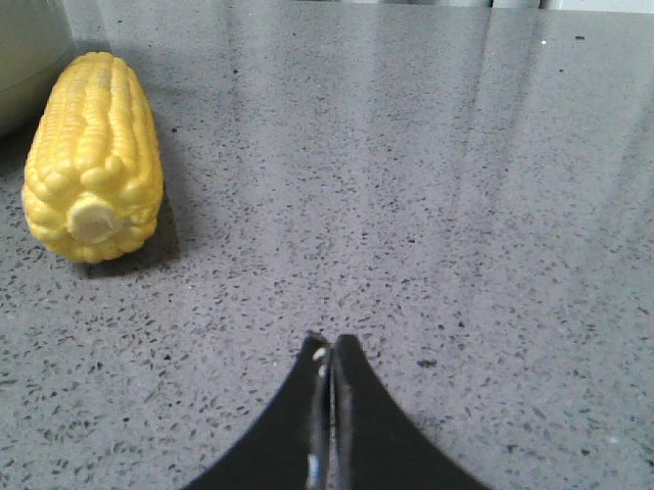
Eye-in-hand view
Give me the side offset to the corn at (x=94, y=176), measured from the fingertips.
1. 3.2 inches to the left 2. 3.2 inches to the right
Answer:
1
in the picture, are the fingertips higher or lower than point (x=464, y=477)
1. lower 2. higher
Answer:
2
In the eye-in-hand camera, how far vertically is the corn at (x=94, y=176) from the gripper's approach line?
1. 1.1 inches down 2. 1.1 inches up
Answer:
2
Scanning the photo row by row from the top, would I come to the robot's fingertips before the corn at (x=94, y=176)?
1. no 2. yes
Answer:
1
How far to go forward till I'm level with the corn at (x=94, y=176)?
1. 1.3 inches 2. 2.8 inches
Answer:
2
